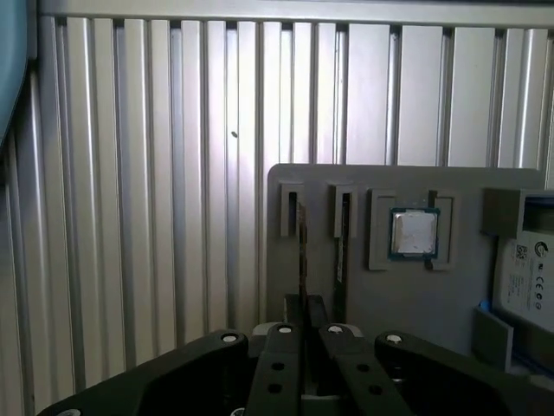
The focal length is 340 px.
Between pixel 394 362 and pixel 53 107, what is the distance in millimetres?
270

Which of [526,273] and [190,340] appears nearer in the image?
[526,273]

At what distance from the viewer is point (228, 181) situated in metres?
0.25

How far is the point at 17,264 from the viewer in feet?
0.83

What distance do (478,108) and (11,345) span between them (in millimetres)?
396

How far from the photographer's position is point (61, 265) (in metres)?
0.25

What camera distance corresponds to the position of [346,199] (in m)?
0.23

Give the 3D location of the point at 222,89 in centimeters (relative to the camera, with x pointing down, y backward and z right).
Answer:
(-8.8, -24.6, -4.0)

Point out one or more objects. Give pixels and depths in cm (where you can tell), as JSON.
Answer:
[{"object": "small square silver chip", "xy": [413, 232], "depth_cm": 24.1}, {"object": "ram", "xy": [301, 243]}]

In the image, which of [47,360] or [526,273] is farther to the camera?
[47,360]

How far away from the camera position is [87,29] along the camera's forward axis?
239mm

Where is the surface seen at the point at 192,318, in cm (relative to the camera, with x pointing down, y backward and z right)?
(8.2, -26.2, -6.5)

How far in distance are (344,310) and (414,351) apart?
0.533 feet

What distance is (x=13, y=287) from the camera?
0.26m

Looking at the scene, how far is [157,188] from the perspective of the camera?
251mm

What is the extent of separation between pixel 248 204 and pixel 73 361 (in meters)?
0.18

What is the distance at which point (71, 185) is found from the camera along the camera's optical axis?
0.25 m
